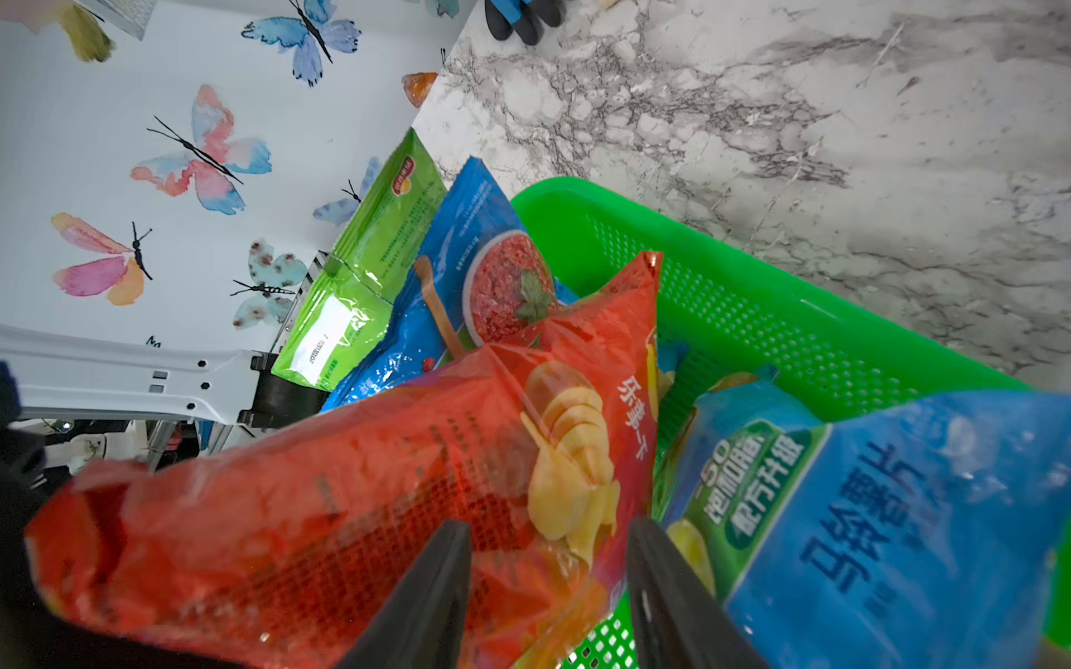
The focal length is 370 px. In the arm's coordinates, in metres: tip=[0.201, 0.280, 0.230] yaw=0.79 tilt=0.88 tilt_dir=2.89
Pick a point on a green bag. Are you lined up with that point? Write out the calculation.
Green bag: pixel (343, 319)
Going straight down, the gripper lands at: (551, 541)
Error right in the image ≈ -0.160 m
Error up in the image ≈ 0.089 m
Image right, in the arm's axes = (cos(yaw), sin(yaw)) = (cos(0.79), sin(0.79)) = (0.704, 0.710)
Image up, in the arm's axes = (-sin(yaw), cos(yaw)) = (-0.710, 0.704)
Move = error right × image right + error up × image up = -0.160 × (0.704, 0.710) + 0.089 × (-0.710, 0.704) = (-0.176, -0.051) m
Target = tip + move = (0.201, 0.280) + (-0.176, -0.051) = (0.025, 0.229) m
Distance to move = √((-0.176)² + (-0.051)²) = 0.183 m
Lined up (within 0.02 m)? 0.183 ≥ 0.02, so no
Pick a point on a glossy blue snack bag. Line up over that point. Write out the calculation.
Glossy blue snack bag: pixel (872, 533)
Going straight down, the gripper lands at: (551, 541)
Error right in the image ≈ 0.071 m
Error up in the image ≈ 0.005 m
Image right, in the arm's axes = (cos(yaw), sin(yaw)) = (cos(0.79), sin(0.79)) = (0.704, 0.710)
Image up, in the arm's axes = (-sin(yaw), cos(yaw)) = (-0.710, 0.704)
Move = error right × image right + error up × image up = 0.071 × (0.704, 0.710) + 0.005 × (-0.710, 0.704) = (0.046, 0.054) m
Target = tip + move = (0.201, 0.280) + (0.046, 0.054) = (0.247, 0.334) m
Distance to move = √(0.046² + 0.054²) = 0.071 m
Lined up before the move (within 0.02 m)? 0.071 ≥ 0.02, so no
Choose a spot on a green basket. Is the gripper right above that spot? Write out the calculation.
Green basket: pixel (749, 314)
Going straight down, the gripper lands at: (551, 541)
Error right in the image ≈ 0.050 m
Error up in the image ≈ 0.092 m
Image right, in the arm's axes = (cos(yaw), sin(yaw)) = (cos(0.79), sin(0.79)) = (0.704, 0.710)
Image up, in the arm's axes = (-sin(yaw), cos(yaw)) = (-0.710, 0.704)
Move = error right × image right + error up × image up = 0.050 × (0.704, 0.710) + 0.092 × (-0.710, 0.704) = (-0.030, 0.100) m
Target = tip + move = (0.201, 0.280) + (-0.030, 0.100) = (0.171, 0.380) m
Distance to move = √((-0.030)² + 0.100²) = 0.104 m
Lined up (within 0.02 m)? 0.104 ≥ 0.02, so no
